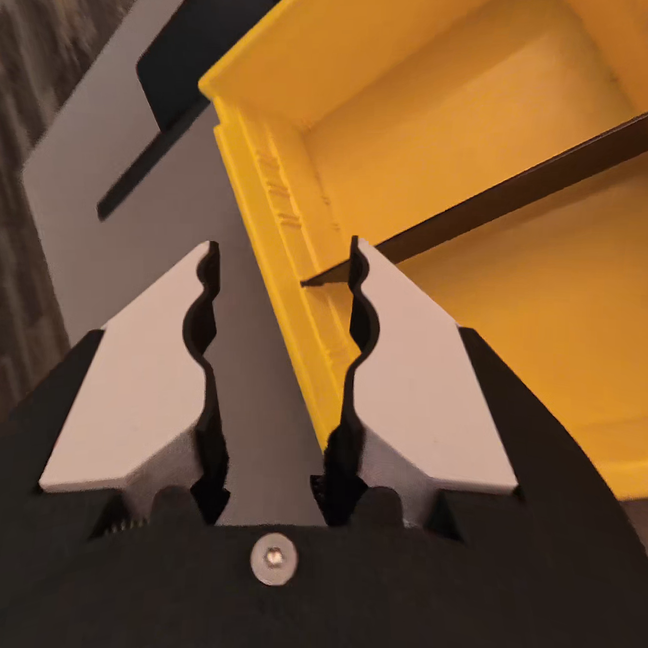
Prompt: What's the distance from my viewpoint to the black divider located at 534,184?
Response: about 21.1 centimeters

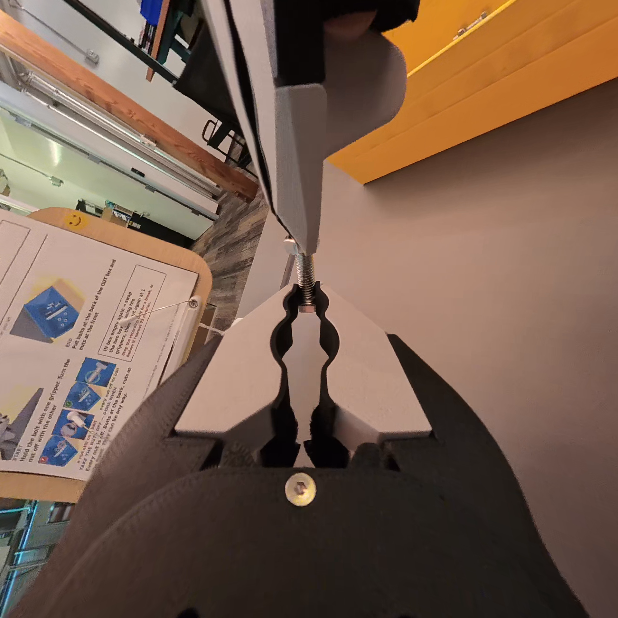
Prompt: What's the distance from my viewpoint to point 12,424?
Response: about 29.4 centimeters

